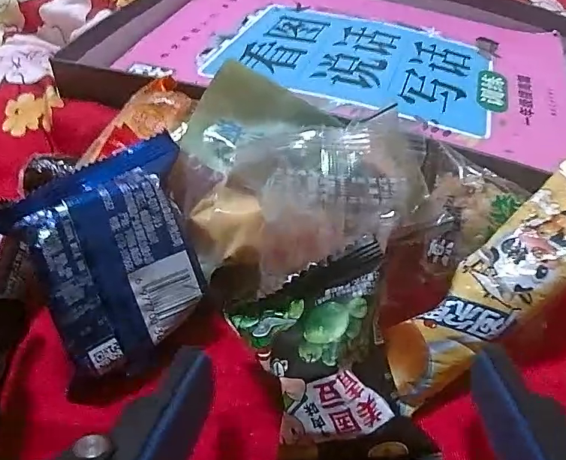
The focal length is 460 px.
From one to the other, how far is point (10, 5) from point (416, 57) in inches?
13.55

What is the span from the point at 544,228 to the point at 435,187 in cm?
4.3

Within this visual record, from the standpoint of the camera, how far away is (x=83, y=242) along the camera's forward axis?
0.422 feet

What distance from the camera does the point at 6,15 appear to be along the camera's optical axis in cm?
32.4

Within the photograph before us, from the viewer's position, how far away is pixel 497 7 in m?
0.306

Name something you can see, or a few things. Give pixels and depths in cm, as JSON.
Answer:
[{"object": "green-pea packet", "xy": [343, 375], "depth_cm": 11.4}]

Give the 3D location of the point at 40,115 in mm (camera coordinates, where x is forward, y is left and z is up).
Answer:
(221, 134, 61)

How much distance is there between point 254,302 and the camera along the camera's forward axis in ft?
0.447

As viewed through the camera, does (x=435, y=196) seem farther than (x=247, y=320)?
Yes

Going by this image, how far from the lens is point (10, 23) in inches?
12.91

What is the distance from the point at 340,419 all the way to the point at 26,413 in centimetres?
10.7

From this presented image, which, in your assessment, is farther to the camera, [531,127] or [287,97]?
[531,127]

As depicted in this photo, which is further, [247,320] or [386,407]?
[247,320]

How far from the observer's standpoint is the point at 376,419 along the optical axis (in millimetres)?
112

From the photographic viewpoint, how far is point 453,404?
134 mm

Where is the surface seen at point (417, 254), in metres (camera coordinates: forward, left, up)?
(0.147, -0.044, -0.008)

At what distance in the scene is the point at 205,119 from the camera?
169 millimetres

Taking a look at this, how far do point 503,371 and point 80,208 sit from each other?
122mm
